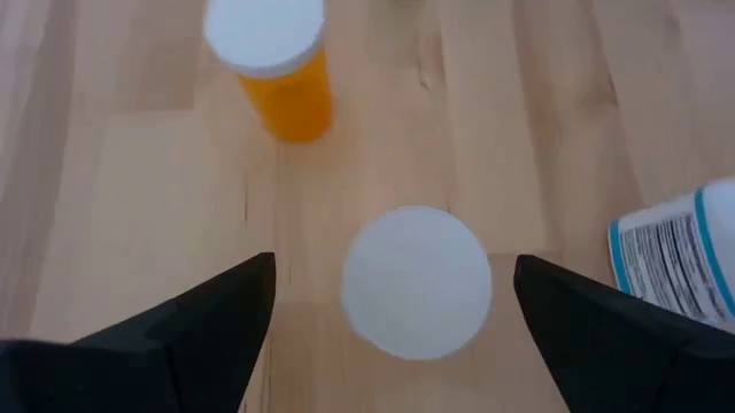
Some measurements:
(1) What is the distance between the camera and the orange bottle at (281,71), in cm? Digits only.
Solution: 13.4
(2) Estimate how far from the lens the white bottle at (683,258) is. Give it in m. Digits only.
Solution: 0.135
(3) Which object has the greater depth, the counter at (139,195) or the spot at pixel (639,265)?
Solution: counter at (139,195)
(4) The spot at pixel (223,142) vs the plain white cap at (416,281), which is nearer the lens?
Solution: plain white cap at (416,281)
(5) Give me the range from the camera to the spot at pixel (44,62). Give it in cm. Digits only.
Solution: 20.9
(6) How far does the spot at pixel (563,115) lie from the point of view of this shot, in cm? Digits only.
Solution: 19.7
